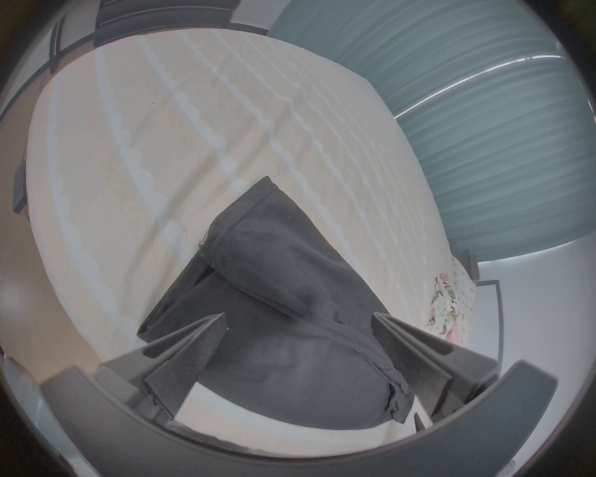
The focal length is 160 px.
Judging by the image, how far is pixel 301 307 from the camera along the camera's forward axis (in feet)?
0.481

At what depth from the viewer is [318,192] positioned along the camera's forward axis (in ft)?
0.692

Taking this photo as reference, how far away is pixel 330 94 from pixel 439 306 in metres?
0.760

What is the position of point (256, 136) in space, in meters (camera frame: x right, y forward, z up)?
(-0.049, 0.170, 0.122)

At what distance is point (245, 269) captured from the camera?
0.414ft

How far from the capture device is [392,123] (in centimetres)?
67.8

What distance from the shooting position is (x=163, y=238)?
104 millimetres

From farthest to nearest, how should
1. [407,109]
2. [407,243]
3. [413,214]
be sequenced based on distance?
[407,109], [413,214], [407,243]

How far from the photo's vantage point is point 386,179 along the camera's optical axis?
0.372 metres

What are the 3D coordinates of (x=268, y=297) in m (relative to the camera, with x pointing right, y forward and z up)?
(-0.025, 0.132, -0.051)

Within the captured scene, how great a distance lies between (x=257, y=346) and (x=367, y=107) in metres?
0.734

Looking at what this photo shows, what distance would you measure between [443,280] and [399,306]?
1.854 feet

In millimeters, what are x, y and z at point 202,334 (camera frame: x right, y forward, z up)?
(-47, 65, -47)

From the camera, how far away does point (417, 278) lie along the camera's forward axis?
38.7 cm

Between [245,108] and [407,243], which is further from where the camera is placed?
[407,243]

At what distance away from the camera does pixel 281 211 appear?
0.505ft

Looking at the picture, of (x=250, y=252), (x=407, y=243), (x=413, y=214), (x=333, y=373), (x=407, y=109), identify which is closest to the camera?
(x=250, y=252)

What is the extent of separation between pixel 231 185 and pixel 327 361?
215 mm

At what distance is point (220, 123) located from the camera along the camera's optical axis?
0.481ft

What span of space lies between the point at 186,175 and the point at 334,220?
0.594 feet

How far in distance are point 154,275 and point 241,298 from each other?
0.071 metres

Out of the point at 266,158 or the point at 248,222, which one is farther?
the point at 266,158
